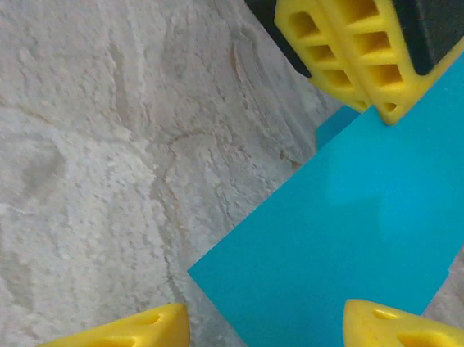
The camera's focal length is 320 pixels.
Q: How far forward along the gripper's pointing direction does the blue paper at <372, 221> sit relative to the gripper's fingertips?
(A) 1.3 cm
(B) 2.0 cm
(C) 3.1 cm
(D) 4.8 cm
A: C
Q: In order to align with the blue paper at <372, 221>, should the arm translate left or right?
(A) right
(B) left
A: A
